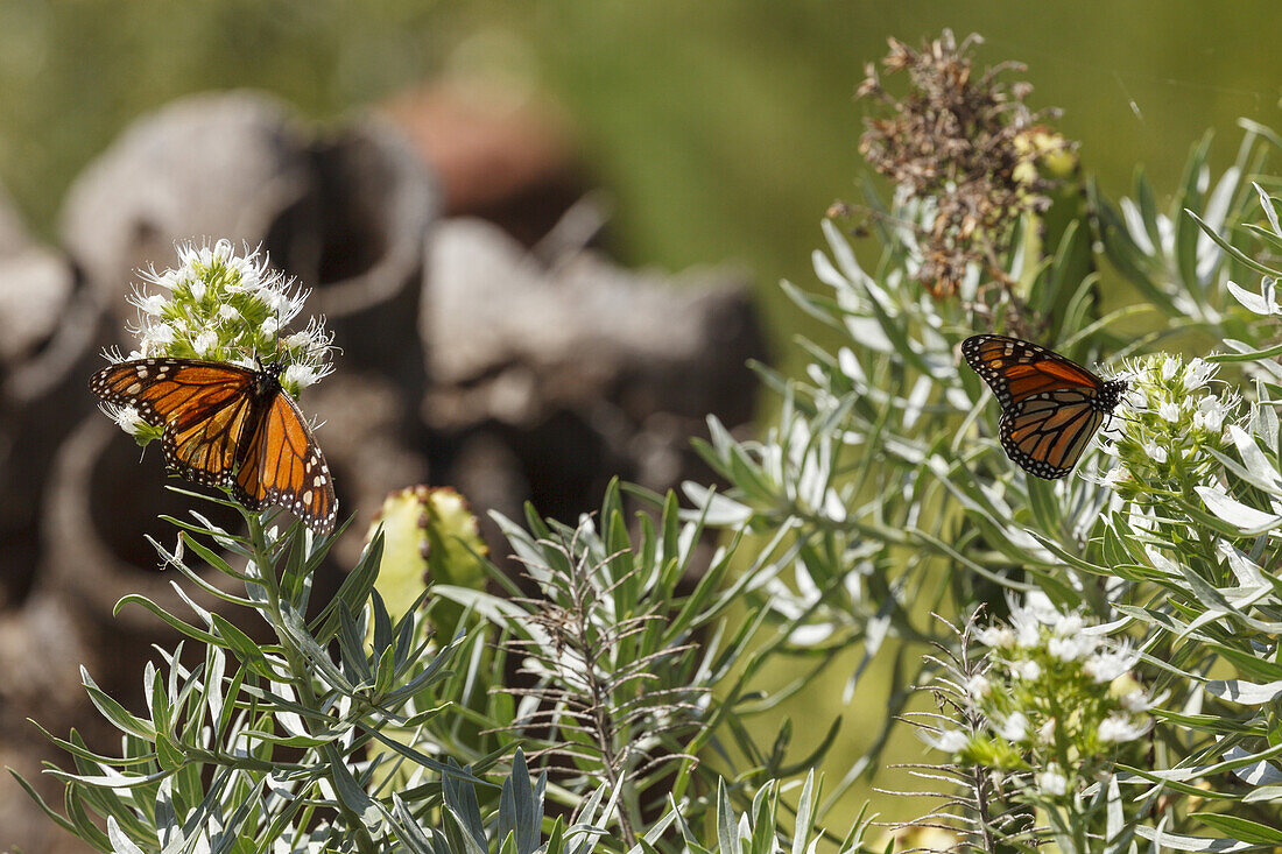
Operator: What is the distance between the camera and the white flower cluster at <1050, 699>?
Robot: 416 millimetres
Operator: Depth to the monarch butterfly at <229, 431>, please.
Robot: 442 millimetres
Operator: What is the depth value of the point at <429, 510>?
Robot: 624 millimetres
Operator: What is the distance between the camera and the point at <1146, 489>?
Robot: 452 millimetres
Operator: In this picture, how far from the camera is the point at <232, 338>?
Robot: 445 millimetres
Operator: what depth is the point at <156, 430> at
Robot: 451 millimetres
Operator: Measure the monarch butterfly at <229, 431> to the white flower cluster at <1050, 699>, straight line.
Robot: 239 millimetres
